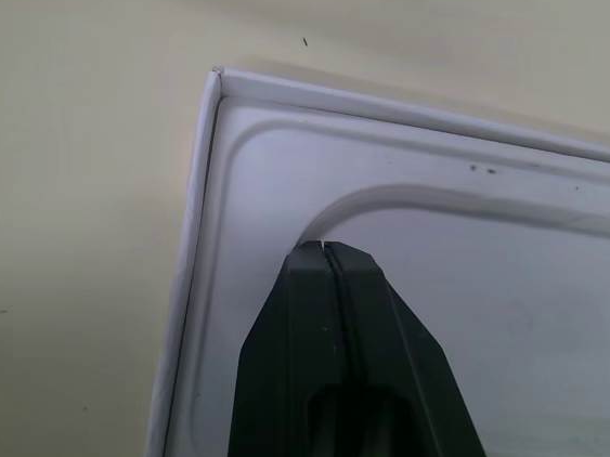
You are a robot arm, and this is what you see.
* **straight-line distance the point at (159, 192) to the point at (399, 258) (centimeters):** 5.9
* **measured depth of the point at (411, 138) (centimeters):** 10.9
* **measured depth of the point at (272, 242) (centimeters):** 9.6
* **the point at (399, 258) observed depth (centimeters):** 10.5
